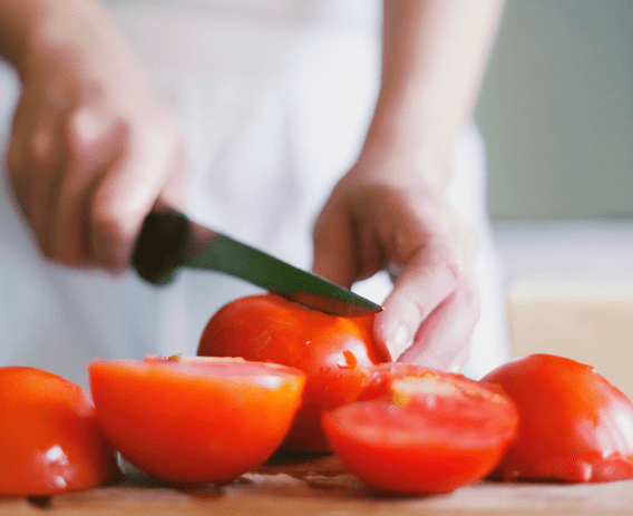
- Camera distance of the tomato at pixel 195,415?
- 292 millimeters.
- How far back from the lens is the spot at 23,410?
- 301 millimeters.
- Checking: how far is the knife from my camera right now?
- 398 millimeters.
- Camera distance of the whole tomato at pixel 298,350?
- 341 millimeters.
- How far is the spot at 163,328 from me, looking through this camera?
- 531 millimeters.
